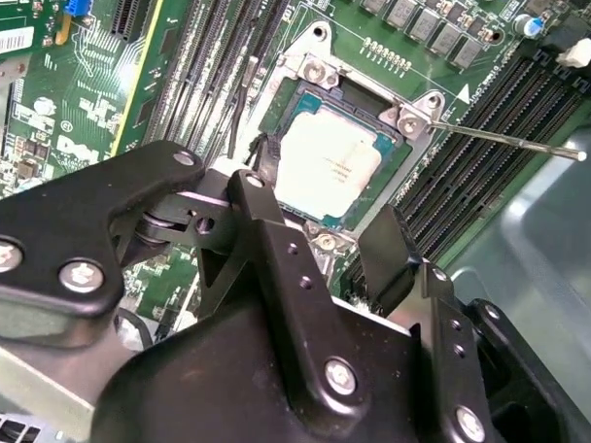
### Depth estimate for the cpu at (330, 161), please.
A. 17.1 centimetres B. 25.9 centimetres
A

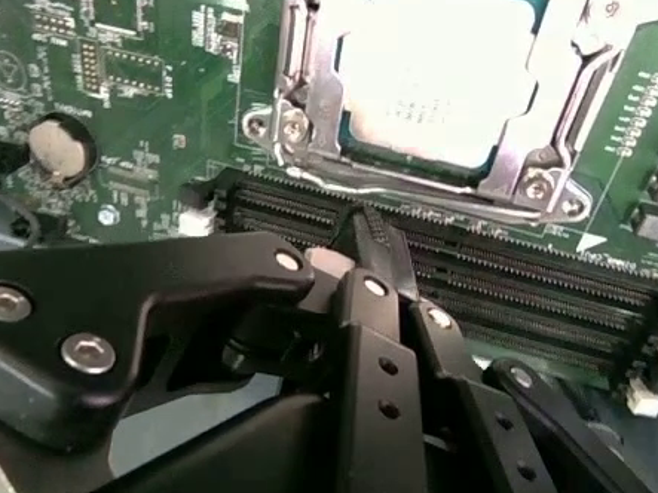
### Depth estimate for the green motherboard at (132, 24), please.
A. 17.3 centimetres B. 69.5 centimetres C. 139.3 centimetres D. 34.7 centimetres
A

